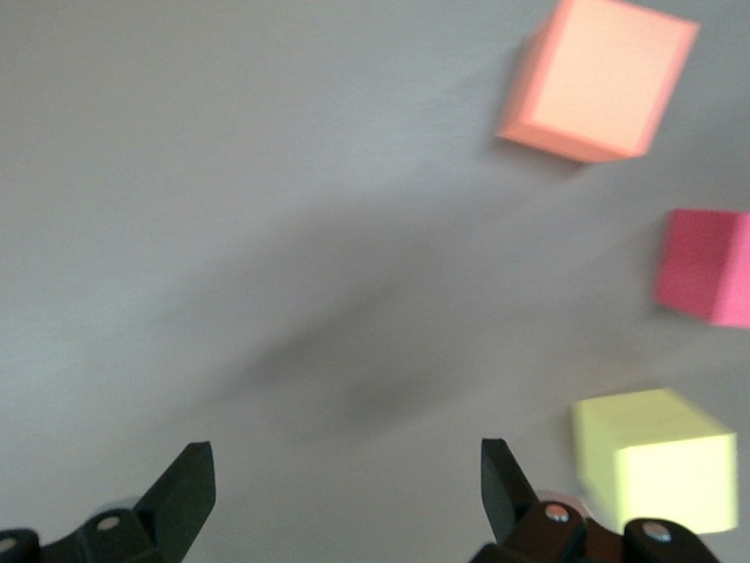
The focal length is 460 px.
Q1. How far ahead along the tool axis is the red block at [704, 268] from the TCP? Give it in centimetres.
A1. approximately 9.2 cm

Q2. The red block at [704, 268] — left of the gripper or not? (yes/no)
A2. no

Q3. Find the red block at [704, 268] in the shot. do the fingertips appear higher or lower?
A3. lower

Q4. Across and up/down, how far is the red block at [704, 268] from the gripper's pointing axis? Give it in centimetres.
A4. right by 19.4 cm; up by 5.8 cm

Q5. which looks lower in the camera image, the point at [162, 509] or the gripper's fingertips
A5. the point at [162, 509]

